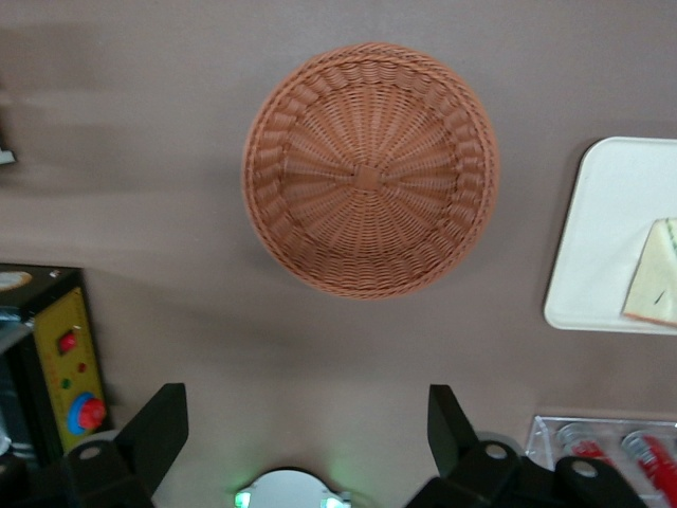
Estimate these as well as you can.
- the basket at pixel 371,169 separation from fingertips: 38.5 cm
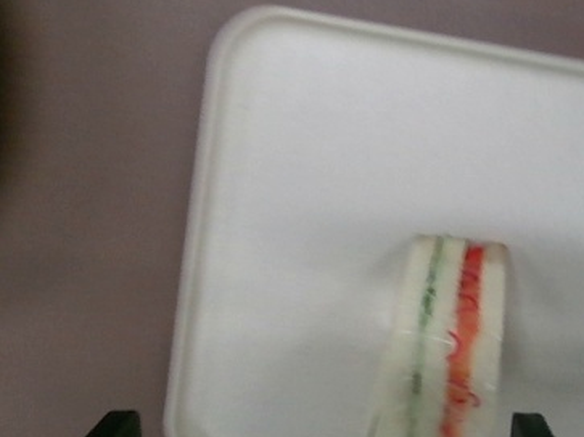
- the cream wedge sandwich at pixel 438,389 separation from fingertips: 13.9 cm
